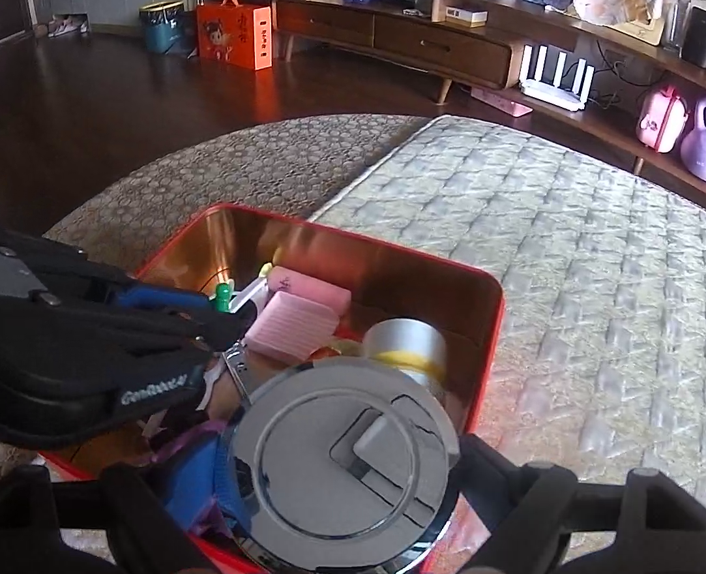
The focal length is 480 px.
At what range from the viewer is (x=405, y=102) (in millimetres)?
1793

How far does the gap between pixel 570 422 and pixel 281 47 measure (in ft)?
7.478

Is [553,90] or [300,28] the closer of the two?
[553,90]

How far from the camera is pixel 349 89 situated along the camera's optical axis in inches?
74.58

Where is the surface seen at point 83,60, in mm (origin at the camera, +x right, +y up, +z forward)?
(-1734, 1521, 2583)

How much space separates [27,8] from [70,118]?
130.44 inches

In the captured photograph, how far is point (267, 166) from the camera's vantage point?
1.501 feet

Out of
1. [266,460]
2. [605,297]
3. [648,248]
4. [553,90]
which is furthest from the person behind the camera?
[553,90]

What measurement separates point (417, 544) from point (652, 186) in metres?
0.526

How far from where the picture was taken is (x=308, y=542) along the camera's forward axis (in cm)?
10.9

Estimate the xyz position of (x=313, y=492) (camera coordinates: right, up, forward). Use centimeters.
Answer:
(-1.0, -5.2, 11.6)

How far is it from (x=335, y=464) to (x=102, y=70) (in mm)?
2967

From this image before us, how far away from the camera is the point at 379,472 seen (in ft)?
0.386

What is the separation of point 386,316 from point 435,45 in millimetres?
1643

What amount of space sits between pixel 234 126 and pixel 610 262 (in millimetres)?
1569

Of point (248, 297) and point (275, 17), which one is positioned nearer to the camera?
point (248, 297)

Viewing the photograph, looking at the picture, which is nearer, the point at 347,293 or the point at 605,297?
the point at 347,293

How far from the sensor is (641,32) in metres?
1.302

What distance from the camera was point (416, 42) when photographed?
1.662 m

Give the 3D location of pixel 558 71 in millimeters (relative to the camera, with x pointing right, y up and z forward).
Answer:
(742, 791, 1527)

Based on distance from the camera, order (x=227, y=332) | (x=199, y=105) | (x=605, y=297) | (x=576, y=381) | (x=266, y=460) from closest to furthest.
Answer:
1. (x=266, y=460)
2. (x=227, y=332)
3. (x=576, y=381)
4. (x=605, y=297)
5. (x=199, y=105)

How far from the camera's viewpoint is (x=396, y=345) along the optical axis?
224 mm

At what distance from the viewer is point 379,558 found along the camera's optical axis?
106 mm
